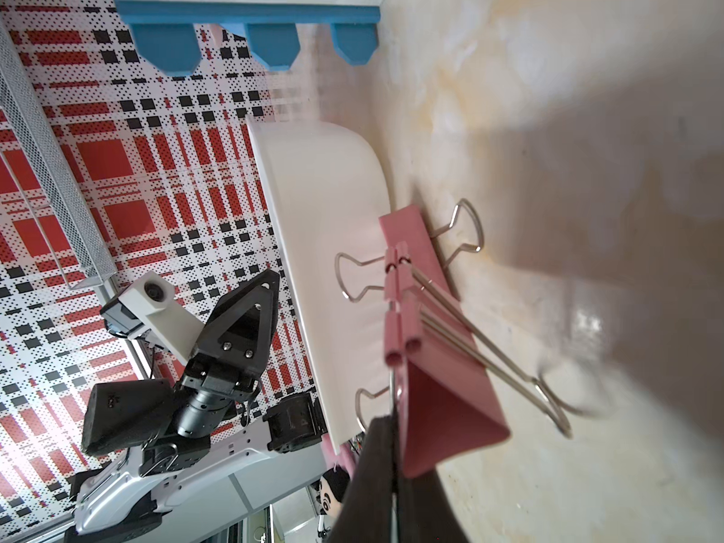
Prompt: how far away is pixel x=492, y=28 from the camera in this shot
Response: 84 mm

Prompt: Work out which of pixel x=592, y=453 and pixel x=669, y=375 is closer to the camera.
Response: pixel x=669, y=375

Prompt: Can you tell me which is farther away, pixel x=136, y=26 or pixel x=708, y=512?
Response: pixel x=136, y=26

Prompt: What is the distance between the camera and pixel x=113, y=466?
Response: 441 mm

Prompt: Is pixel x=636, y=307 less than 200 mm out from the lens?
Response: yes

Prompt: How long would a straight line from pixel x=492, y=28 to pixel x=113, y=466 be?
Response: 595 mm

